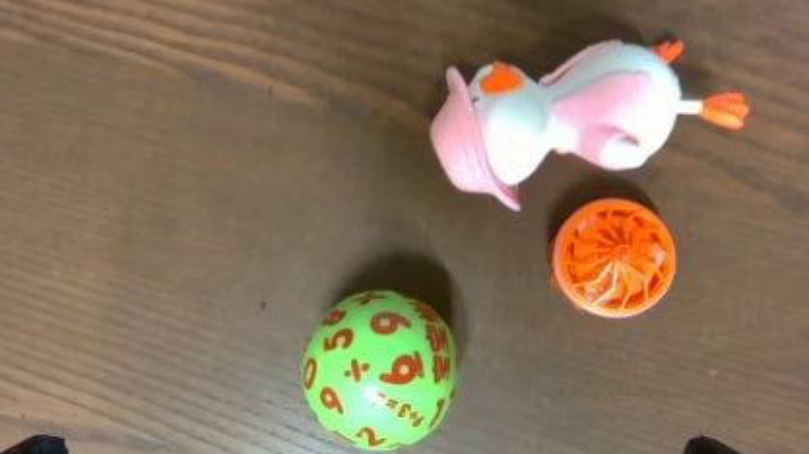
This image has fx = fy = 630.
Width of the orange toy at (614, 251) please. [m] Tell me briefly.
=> I'd put it at 0.052 m.
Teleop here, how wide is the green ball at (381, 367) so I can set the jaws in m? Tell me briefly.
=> Approximately 0.062 m.
